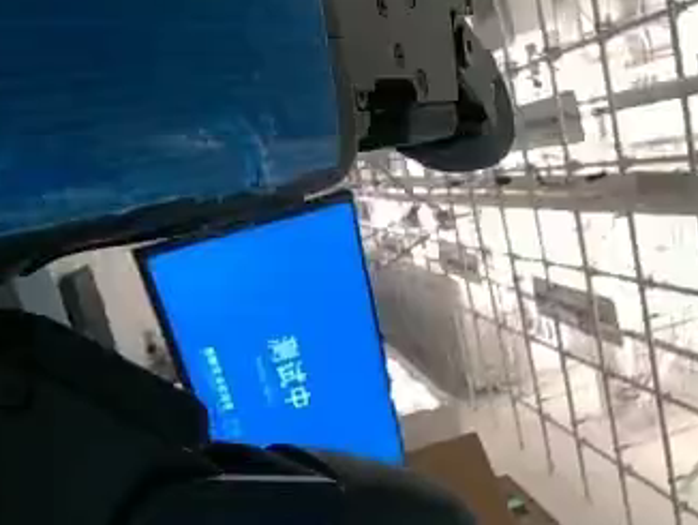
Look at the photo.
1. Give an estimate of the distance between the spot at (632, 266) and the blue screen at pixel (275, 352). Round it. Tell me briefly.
Best guess: 3.4 meters.
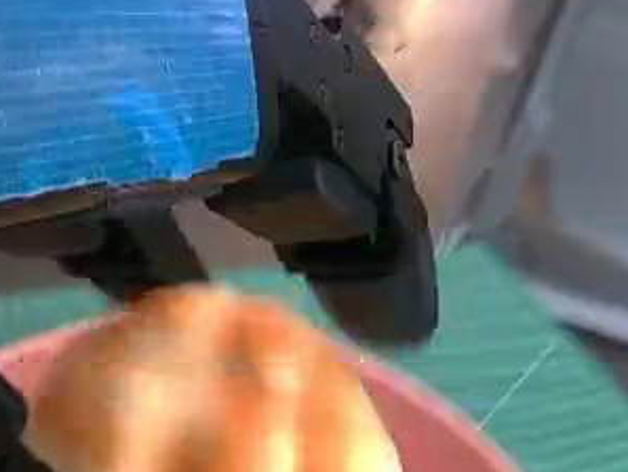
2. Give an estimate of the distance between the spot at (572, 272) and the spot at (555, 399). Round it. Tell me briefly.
Best guess: 0.7 meters.
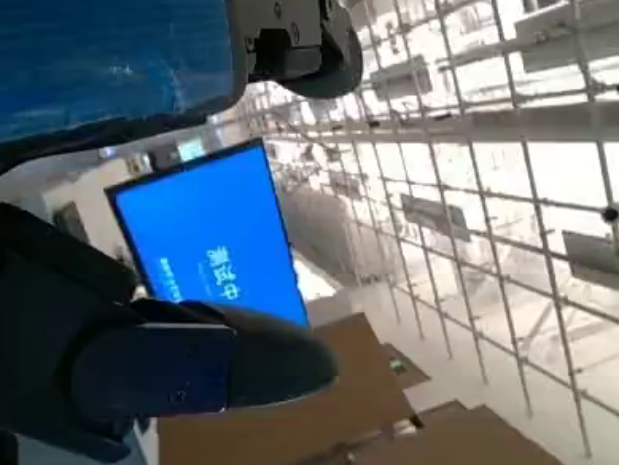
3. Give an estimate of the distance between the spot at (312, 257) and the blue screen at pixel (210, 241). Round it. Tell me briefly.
Best guess: 5.2 meters.
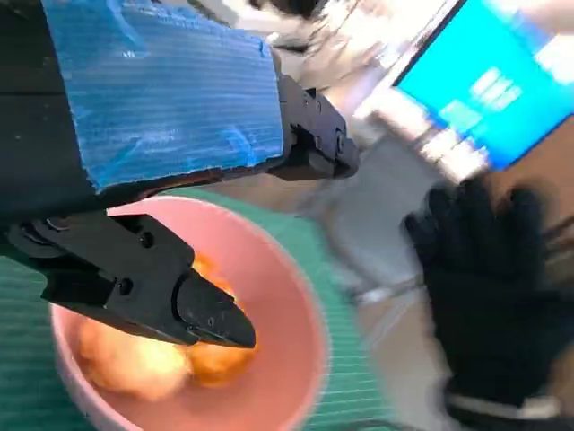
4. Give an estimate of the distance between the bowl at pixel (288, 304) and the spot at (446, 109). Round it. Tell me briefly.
Best guess: 1.1 meters.
